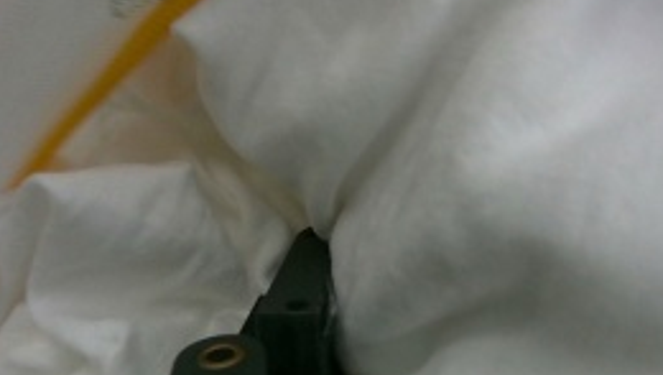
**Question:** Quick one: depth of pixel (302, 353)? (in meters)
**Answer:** 0.080

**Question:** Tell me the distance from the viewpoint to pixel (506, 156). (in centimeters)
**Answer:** 6.6

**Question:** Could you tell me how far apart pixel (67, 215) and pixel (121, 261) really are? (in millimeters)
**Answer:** 13

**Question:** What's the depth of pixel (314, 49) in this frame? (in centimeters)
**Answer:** 9.4

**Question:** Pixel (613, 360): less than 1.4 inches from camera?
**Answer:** No.

